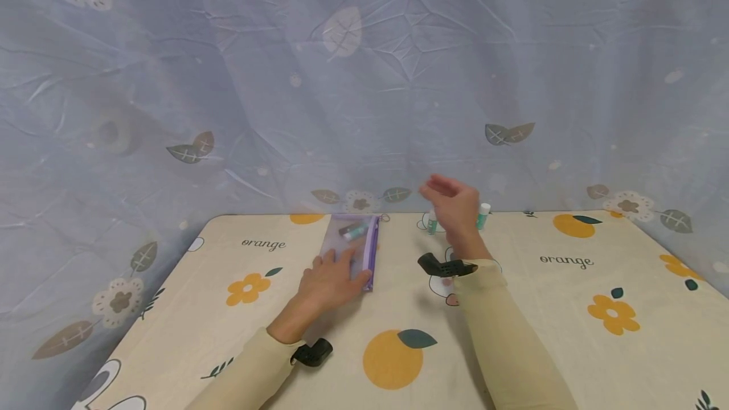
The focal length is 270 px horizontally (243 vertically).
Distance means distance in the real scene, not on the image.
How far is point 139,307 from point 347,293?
416mm

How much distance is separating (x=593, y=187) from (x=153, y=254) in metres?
0.96

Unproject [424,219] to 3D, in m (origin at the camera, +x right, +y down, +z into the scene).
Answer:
(0.142, 0.040, 0.658)

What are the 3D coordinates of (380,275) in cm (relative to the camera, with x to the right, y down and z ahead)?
(3.0, 15.1, 52.4)

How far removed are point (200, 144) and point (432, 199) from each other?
46.3cm

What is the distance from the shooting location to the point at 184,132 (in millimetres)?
515

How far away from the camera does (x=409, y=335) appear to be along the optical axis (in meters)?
0.43

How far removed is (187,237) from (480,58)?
2.296 ft

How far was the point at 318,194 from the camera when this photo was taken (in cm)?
65.1

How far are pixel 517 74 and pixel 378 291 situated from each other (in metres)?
0.47

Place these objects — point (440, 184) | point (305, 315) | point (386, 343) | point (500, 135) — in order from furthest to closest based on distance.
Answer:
point (500, 135), point (440, 184), point (386, 343), point (305, 315)

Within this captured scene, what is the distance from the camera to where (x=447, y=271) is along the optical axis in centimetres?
39.0

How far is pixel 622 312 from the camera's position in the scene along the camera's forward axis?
0.45m

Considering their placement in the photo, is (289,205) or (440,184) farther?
(289,205)

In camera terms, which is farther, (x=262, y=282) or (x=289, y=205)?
(x=289, y=205)

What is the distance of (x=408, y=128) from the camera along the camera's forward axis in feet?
1.74

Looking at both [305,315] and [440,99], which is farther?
[440,99]

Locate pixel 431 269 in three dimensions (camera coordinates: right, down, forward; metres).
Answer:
(0.097, 0.104, 0.395)

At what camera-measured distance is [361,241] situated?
0.59 meters

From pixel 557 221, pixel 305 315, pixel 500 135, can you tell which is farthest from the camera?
pixel 557 221

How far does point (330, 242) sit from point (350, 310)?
17.2cm

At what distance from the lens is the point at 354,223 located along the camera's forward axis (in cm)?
61.9

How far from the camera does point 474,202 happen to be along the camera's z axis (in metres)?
0.43
